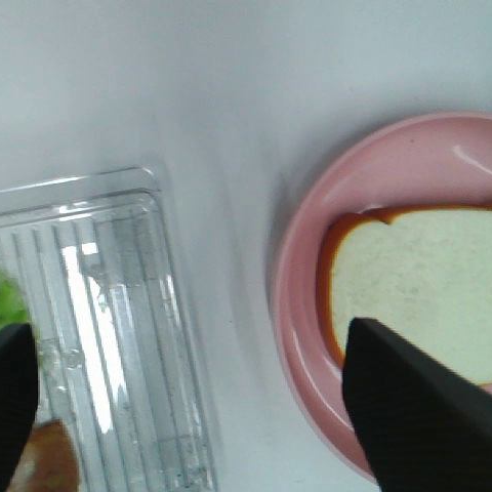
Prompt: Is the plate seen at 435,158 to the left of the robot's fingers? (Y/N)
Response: N

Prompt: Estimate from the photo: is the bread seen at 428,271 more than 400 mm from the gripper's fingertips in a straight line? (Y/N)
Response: N

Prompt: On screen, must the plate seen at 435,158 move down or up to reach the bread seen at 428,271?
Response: down

